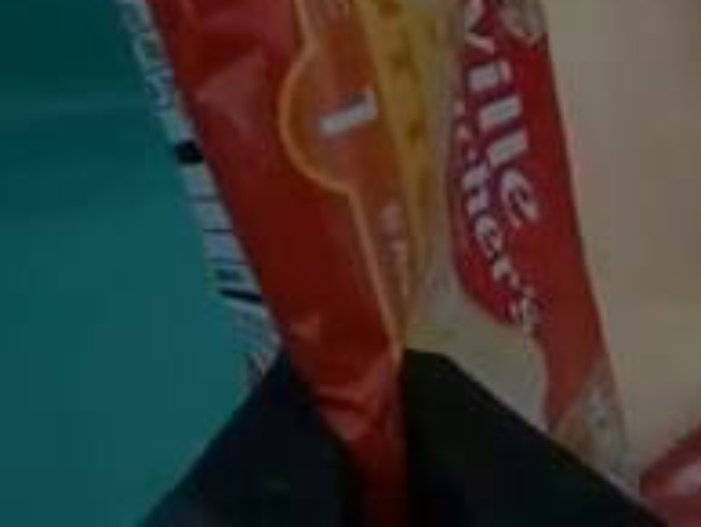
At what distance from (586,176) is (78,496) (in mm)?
173

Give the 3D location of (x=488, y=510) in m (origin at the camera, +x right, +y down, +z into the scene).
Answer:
(0.008, 0.015, 0.075)

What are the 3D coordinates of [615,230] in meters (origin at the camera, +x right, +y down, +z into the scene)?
(0.077, -0.010, 0.350)

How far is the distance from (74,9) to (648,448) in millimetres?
197

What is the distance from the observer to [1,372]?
30.5 cm

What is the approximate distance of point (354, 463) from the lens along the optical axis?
85 millimetres

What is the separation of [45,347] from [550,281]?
0.196 m

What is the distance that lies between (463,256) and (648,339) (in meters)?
0.232

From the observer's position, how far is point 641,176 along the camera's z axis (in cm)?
35.6

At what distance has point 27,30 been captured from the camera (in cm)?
32.2

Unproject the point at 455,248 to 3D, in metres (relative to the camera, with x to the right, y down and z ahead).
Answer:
(0.010, -0.001, 0.114)

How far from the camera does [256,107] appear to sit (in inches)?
3.24

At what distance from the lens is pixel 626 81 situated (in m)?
0.367

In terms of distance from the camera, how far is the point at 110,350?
0.310m

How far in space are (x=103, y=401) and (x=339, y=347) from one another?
0.751ft

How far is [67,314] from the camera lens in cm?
31.2

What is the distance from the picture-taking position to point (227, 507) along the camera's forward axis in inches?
2.89
